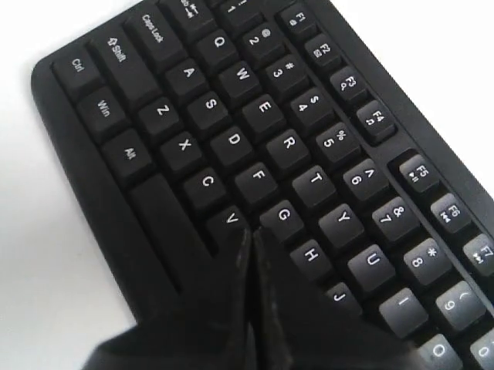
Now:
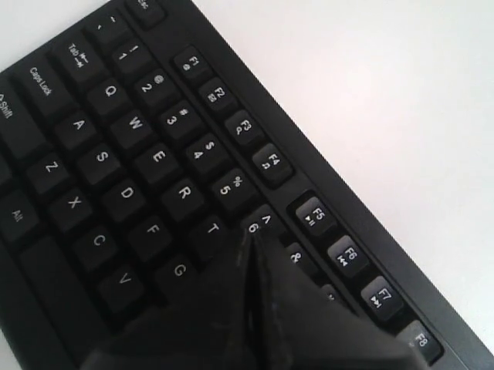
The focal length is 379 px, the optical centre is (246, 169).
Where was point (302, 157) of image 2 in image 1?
[405, 117]
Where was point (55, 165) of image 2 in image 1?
[167, 108]
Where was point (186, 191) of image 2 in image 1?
[290, 141]
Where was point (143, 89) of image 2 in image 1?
[251, 41]
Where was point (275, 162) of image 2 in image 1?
[379, 118]
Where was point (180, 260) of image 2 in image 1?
[284, 205]
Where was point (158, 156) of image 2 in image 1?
[264, 106]
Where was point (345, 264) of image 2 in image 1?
[448, 220]
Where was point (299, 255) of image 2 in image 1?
[402, 209]
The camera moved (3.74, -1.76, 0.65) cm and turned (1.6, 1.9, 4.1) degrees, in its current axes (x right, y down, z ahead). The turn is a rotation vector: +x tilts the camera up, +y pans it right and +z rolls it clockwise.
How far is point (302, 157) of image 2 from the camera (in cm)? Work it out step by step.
Same point in image 1: (405, 117)
Lens distortion: small
With the camera's turn undone = (405, 117) rotated by (-1.6, -1.9, -4.1) degrees = (386, 118)
Shift in x = 386 - 302 = 84 px
Pixels from centre = 386 - 246 = 140 px
Depth = (focal length * move right - pixels from centre * move ahead) / shift = (379 * 3.74 - 140 * 0.65) / 84 = (1417.46 - 91) / 84 = 1326.46 / 84 = 15.8 cm
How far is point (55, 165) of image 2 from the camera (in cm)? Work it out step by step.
Same point in image 1: (167, 108)
Lens distortion: small
With the camera's turn undone = (167, 108) rotated by (-1.6, -1.9, -4.1) degrees = (150, 125)
Shift in x = 150 - 55 = 95 px
Pixels from centre = 150 - 246 = -96 px
Depth = (focal length * move right - pixels from centre * move ahead) / shift = (379 * 3.74 - (-96) * 0.65) / 95 = (1417.46 - (-62.4)) / 95 = 1479.86 / 95 = 15.6 cm
